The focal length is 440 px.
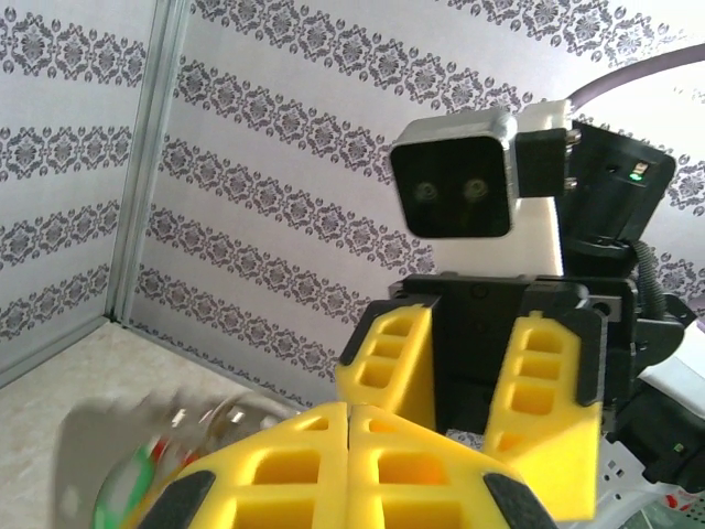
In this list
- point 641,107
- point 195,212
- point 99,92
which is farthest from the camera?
point 195,212

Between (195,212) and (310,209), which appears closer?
(310,209)

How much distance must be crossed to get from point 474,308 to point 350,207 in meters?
0.58

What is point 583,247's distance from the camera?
0.711ft

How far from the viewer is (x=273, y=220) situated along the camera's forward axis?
78.0 cm

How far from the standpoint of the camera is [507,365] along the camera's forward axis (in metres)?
0.13

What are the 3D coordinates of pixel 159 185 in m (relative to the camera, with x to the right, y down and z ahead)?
(-0.348, -0.154, 0.807)

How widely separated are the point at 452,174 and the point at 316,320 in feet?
2.26

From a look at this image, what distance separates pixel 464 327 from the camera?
0.18 meters

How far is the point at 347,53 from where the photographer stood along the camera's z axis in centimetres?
66.4

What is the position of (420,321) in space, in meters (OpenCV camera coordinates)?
(0.027, 0.019, 0.157)

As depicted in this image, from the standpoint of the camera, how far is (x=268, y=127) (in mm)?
727

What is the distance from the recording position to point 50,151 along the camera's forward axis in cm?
60.7

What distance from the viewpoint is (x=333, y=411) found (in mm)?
86

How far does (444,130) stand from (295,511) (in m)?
0.13

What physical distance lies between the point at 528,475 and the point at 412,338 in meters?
0.06

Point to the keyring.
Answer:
[144, 472]

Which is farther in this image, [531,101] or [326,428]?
[531,101]
